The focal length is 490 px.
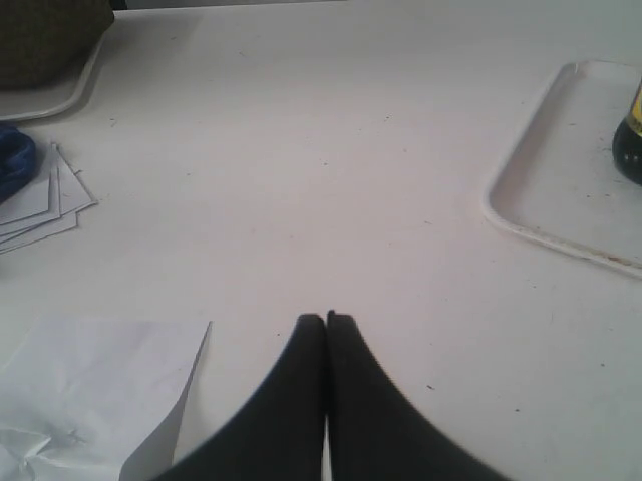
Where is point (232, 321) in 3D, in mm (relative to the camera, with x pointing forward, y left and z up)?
(286, 50, -60)

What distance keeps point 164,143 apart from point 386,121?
7.71 inches

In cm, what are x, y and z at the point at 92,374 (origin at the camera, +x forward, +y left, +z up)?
(26.5, 12.1, -8.3)

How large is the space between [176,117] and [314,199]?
0.182 m

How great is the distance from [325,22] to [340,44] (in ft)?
0.208

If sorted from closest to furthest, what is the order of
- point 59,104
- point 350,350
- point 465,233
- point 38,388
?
point 350,350, point 38,388, point 465,233, point 59,104

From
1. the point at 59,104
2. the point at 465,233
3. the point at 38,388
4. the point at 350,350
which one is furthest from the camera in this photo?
the point at 59,104

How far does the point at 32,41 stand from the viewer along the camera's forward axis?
47.5cm

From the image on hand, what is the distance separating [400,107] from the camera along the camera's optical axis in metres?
0.452

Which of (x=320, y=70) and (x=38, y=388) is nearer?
(x=38, y=388)

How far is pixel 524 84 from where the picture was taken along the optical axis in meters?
0.466

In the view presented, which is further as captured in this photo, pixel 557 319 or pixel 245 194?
pixel 245 194

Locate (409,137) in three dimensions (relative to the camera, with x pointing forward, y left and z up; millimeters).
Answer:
(415, -76, 68)

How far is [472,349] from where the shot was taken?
0.864 feet

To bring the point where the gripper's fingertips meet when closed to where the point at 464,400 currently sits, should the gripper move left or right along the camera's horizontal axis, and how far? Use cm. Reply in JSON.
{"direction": "right", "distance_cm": 6.9}

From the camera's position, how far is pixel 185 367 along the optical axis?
265 millimetres

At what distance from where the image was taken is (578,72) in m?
0.466

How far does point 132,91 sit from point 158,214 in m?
0.204

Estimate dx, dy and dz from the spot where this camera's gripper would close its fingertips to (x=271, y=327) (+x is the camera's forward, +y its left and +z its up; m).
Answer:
(0.162, 0.029, -0.030)

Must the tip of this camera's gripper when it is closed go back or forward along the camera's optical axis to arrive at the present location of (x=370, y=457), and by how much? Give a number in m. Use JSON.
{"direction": "back", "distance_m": 0.056}

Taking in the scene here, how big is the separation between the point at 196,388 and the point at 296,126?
0.830ft

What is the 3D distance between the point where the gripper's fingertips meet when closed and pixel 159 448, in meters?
0.151

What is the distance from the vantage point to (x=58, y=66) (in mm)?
512

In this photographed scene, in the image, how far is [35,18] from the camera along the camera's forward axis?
1.538 feet

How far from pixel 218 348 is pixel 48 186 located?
218 millimetres

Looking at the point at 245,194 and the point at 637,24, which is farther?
the point at 637,24

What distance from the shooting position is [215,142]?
0.428 meters
